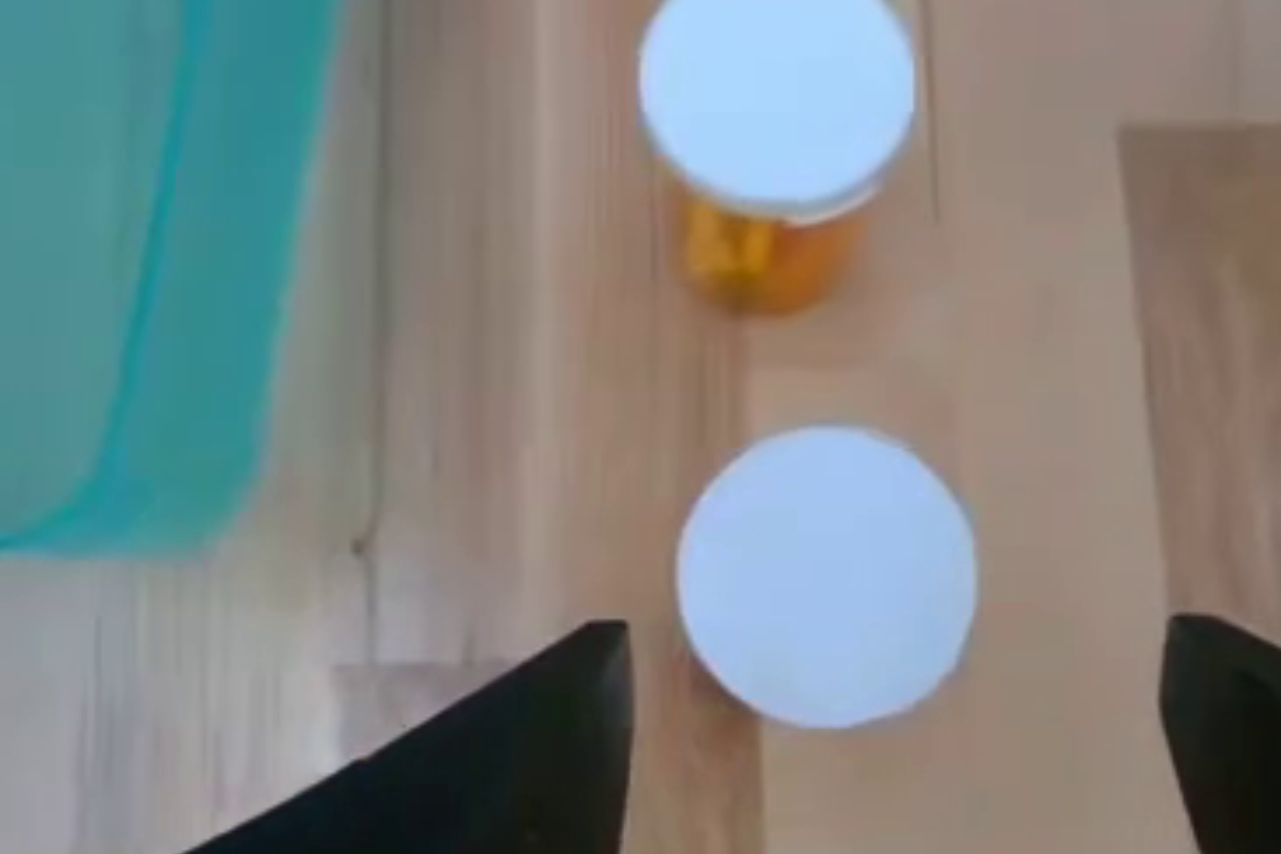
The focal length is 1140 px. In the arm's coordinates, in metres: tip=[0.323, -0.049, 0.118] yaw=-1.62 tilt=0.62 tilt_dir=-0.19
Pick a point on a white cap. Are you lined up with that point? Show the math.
White cap: pixel (827, 575)
Spot straight below the gripper: (838, 713)
Gap right in the picture ≈ -0.002 m
Gap up in the picture ≈ 0.020 m
Picture right, in the arm's axes = (cos(yaw), sin(yaw)) = (cos(-1.62), sin(-1.62)) = (-0.049, -0.999)
Picture up, in the arm's axes = (-sin(yaw), cos(yaw)) = (0.999, -0.049)
Move = gap right × picture right + gap up × picture up = -0.002 × (-0.049, -0.999) + 0.020 × (0.999, -0.049) = (0.020, 0.001) m
New position = tip + move = (0.323, -0.049) + (0.020, 0.001) = (0.343, -0.048) m
Length of the move = √(0.020² + 0.001²) = 0.02002 m
Lined up (within 0.02 m)? 0.02002 ≥ 0.02, so no
